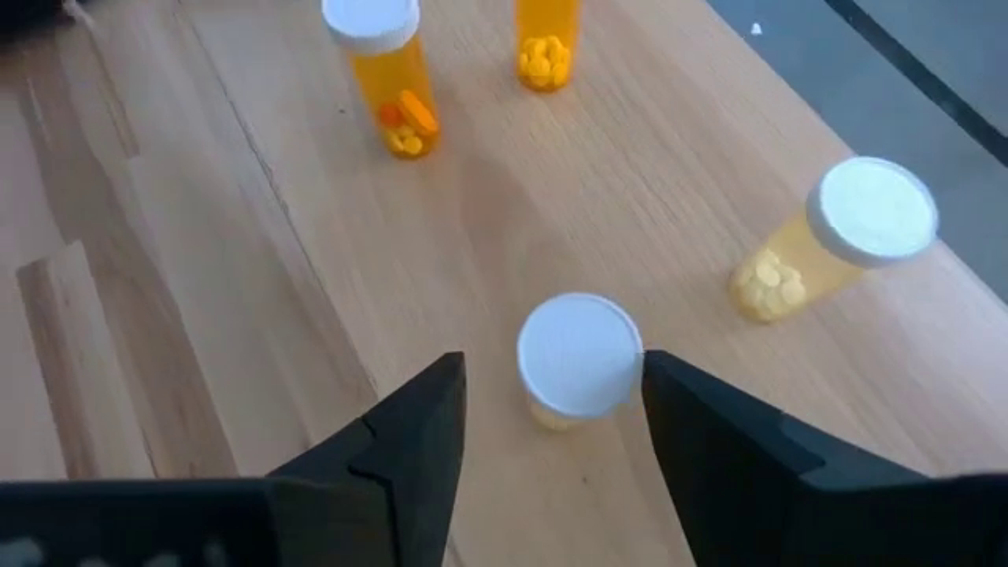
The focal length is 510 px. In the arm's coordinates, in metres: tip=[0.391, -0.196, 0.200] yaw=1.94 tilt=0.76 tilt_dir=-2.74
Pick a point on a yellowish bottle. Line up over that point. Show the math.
Yellowish bottle: at (862, 227)
Going straight down, the gripper lands at: (562, 369)
Error right in the picture: about 0.069 m
Error up in the picture: about 0.031 m
Picture right, in the arm's axes = (cos(yaw), sin(yaw)) = (cos(1.94), sin(1.94)) = (-0.361, 0.933)
Picture up, in the arm's axes = (-sin(yaw), cos(yaw)) = (-0.933, -0.361)
Move = error right * picture right + error up * picture up = 0.069 * (-0.361, 0.933) + 0.031 * (-0.933, -0.361) = (-0.054, 0.053) m
Goal = tip + move = (0.391, -0.196) + (-0.054, 0.053) = (0.337, -0.143) m
Distance to move = sqrt((-0.054)^2 + 0.053^2) = 0.076 m
Lined up to begin with (within 0.02 m)? 0.076 >= 0.02, so no
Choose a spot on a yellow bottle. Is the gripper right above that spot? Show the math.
Yellow bottle: at (558, 46)
Going straight down, the gripper lands at: (562, 369)
Error right in the picture: about 0.005 m
Error up in the picture: about 0.130 m
Picture right, in the arm's axes = (cos(yaw), sin(yaw)) = (cos(1.94), sin(1.94)) = (-0.361, 0.933)
Picture up, in the arm's axes = (-sin(yaw), cos(yaw)) = (-0.933, -0.361)
Move = error right * picture right + error up * picture up = 0.005 * (-0.361, 0.933) + 0.130 * (-0.933, -0.361) = (-0.123, -0.042) m
Goal = tip + move = (0.391, -0.196) + (-0.123, -0.042) = (0.268, -0.238) m
Distance to move = sqrt((-0.123)^2 + (-0.042)^2) = 0.130 m
Lined up (within 0.02 m)? 0.130 >= 0.02, so no
